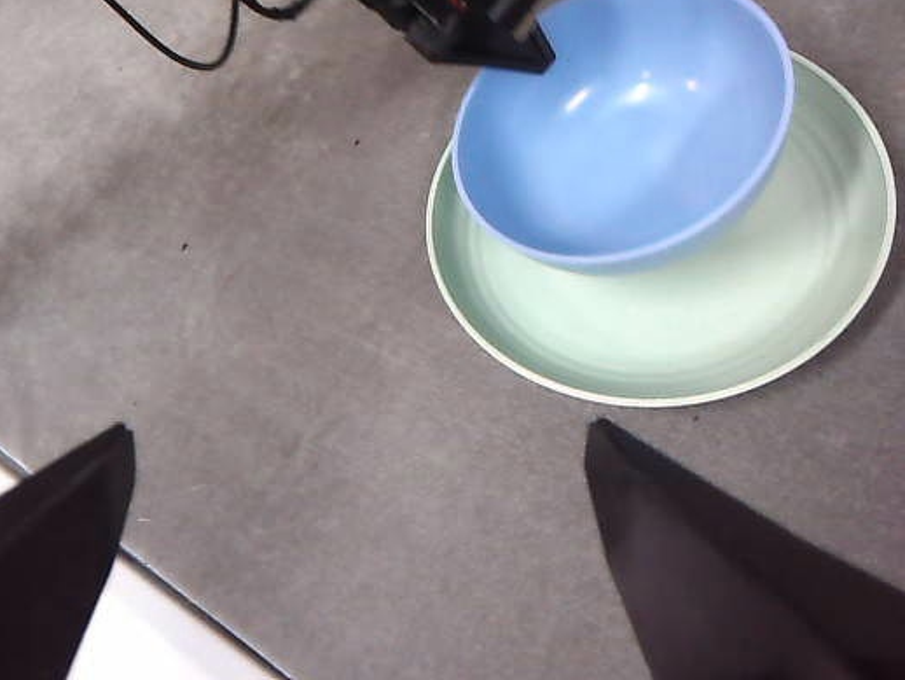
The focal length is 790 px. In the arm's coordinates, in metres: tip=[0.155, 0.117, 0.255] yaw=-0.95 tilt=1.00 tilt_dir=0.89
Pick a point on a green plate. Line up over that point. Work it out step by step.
Green plate: at (701, 329)
Where the gripper would land: (592, 642)
Gap right in the image ≈ 0.066 m
Gap up in the image ≈ 0.119 m
Image right, in the arm's axes = (cos(yaw), sin(yaw)) = (cos(-0.95), sin(-0.95)) = (0.582, -0.813)
Image up, in the arm's axes = (-sin(yaw), cos(yaw)) = (0.813, 0.582)
Move = gap right × image right + gap up × image up = 0.066 × (0.582, -0.813) + 0.119 × (0.813, 0.582) = (0.135, 0.016) m
New position = tip + move = (0.155, 0.117) + (0.135, 0.016) = (0.290, 0.133) m
Distance to move = √(0.135² + 0.016²) = 0.136 m
Lined up before moving (within 0.02 m)? 0.136 ≥ 0.02, so no
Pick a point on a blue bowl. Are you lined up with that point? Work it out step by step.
Blue bowl: at (603, 163)
Where the gripper would land: (592, 642)
Gap right in the image ≈ 0.041 m
Gap up in the image ≈ 0.205 m
Image right, in the arm's axes = (cos(yaw), sin(yaw)) = (cos(-0.95), sin(-0.95)) = (0.582, -0.813)
Image up, in the arm's axes = (-sin(yaw), cos(yaw)) = (0.813, 0.582)
Move = gap right × image right + gap up × image up = 0.041 × (0.582, -0.813) + 0.205 × (0.813, 0.582) = (0.191, 0.086) m
New position = tip + move = (0.155, 0.117) + (0.191, 0.086) = (0.346, 0.203) m
Distance to move = √(0.191² + 0.086²) = 0.209 m
Lined up (within 0.02 m)? 0.209 ≥ 0.02, so no
